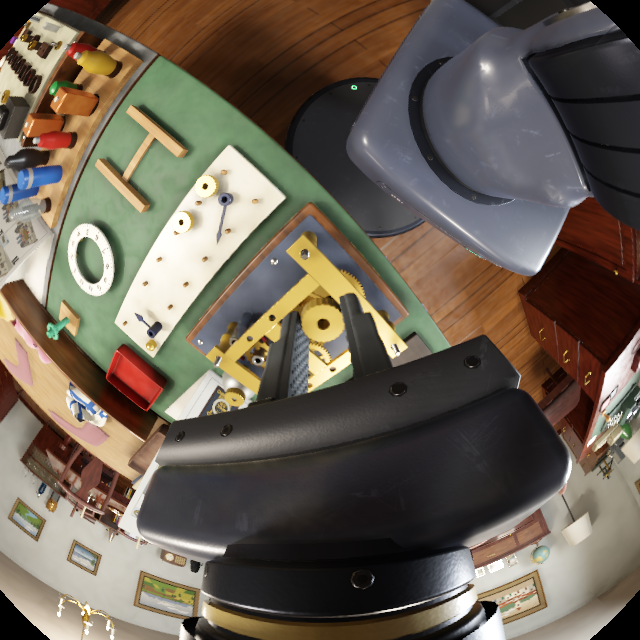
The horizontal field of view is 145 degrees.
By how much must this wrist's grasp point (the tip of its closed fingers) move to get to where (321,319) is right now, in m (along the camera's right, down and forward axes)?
(-0.001, 0.002, 0.000)

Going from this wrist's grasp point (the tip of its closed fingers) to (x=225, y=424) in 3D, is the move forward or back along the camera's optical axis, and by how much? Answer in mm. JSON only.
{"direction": "back", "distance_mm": 87}

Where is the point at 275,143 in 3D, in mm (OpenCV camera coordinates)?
(-49, -193, 226)

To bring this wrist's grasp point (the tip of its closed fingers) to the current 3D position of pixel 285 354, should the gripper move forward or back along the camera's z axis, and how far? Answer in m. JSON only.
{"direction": "back", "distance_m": 0.040}

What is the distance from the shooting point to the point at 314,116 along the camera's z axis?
1.986 feet

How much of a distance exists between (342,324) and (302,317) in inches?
0.92

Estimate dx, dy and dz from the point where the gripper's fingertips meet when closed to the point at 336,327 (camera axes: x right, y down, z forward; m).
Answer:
(0.007, 0.006, -0.010)

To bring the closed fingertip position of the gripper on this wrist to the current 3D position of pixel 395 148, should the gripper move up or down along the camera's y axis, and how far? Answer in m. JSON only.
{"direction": "up", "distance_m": 0.147}

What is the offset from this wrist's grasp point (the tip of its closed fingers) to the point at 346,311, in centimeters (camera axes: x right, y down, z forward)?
(1.1, -0.2, -2.6)

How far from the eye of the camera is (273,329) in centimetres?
23.5

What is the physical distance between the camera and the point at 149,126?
0.613ft

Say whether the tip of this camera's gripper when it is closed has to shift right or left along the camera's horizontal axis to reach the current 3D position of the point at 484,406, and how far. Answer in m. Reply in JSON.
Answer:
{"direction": "right", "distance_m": 0.033}

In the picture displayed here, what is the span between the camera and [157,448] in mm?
504

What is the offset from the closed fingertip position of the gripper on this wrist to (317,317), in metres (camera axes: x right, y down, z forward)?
(-0.004, 0.001, -0.014)

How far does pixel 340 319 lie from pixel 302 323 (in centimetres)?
2.2

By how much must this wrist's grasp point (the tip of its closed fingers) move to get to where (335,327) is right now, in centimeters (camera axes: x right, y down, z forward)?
(0.7, 0.6, -1.0)

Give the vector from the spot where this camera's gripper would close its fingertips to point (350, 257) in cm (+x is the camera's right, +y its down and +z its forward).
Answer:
(3.1, -6.6, 11.1)

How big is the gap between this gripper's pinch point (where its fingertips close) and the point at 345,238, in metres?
0.139

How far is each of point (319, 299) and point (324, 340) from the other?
0.081 ft

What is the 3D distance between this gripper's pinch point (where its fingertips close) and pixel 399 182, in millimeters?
145
